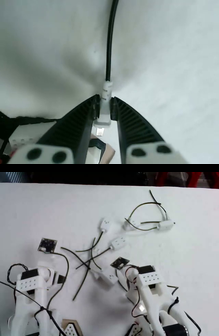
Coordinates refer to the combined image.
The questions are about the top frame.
Along the camera's viewing axis, point [92, 100] is 120 mm out.
The small white plug at [105, 113] is at a depth of 124 mm.
Seen from the camera, point [18, 66] lies at a depth of 124 mm.
Judging by eye, point [123, 80] is 120 mm from the camera.
distance from the small white plug at [105, 113] to point [188, 119] is roughly 73 mm
In this image, the depth of point [44, 76] is roughly 126 mm.
Looking at point [188, 119] and point [190, 35], the camera sits closer to point [190, 35].
Point [70, 74] has a depth from the camera of 122 mm.
